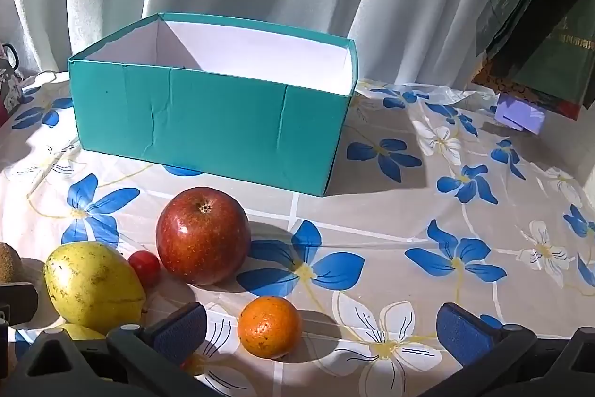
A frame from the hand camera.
To pick up the orange at (269, 320), how wide is it across, in millimeters? Answer: 40 mm.
which one is more distant the red apple at (201, 228) or the teal box at (238, 99) Answer: The teal box.
